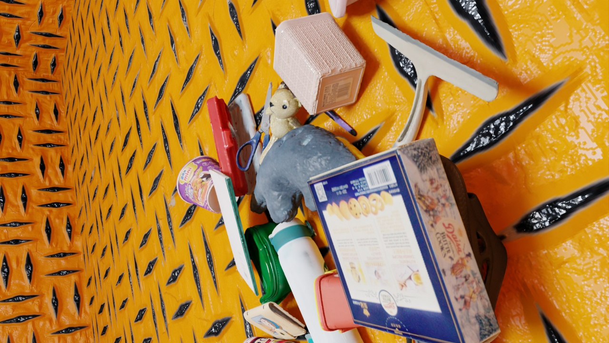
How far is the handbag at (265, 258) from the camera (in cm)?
76.6
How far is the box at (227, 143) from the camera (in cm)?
85.9
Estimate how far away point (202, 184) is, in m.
0.865
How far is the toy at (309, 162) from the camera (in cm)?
65.1
